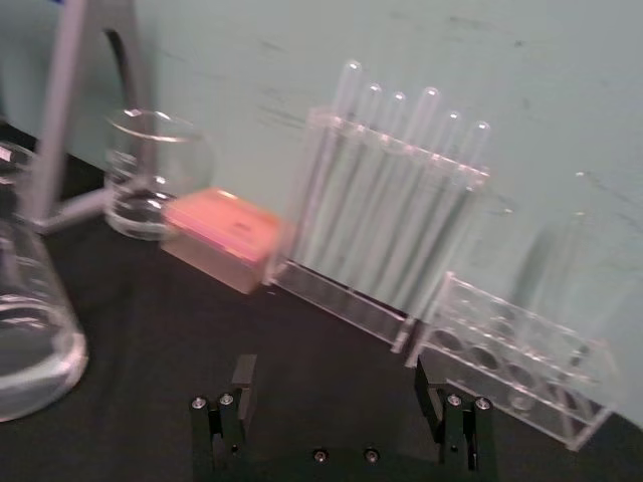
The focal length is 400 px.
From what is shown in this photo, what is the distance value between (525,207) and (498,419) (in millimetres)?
191

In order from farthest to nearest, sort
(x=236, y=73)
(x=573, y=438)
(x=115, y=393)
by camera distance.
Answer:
(x=236, y=73), (x=573, y=438), (x=115, y=393)

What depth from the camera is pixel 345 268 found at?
17.82 inches

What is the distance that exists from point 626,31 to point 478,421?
1.059 feet

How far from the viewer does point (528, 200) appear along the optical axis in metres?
0.36

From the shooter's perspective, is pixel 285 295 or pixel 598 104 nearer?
pixel 598 104

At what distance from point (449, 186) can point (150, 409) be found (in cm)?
30.6

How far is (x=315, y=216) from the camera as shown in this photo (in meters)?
0.44

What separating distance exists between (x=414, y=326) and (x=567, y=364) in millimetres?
150

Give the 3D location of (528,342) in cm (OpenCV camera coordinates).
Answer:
(18.9, 9.2, 35.5)

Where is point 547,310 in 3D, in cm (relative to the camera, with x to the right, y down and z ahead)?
(22.4, 6.9, 38.7)

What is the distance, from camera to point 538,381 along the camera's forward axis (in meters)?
0.36

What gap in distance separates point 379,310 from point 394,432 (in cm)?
14.7

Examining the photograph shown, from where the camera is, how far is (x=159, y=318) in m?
0.34

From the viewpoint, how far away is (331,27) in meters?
0.37

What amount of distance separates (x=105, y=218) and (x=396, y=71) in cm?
34.5

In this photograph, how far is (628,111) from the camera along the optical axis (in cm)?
30.9

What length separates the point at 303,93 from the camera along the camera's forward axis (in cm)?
40.4

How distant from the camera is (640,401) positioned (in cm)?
38.2

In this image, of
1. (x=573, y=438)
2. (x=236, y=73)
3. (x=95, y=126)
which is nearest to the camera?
(x=573, y=438)

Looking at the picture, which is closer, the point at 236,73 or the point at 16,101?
the point at 236,73

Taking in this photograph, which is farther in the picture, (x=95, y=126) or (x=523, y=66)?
(x=95, y=126)

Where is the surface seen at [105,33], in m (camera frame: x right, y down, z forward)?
(-0.203, -0.198, 0.373)
